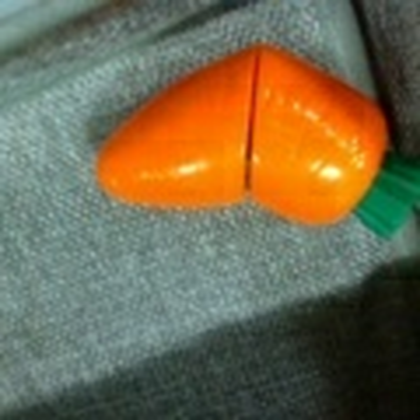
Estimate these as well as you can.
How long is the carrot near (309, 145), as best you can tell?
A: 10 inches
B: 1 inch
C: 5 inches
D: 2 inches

D

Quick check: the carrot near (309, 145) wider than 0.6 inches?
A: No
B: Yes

B

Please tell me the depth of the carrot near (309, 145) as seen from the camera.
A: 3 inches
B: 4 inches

B

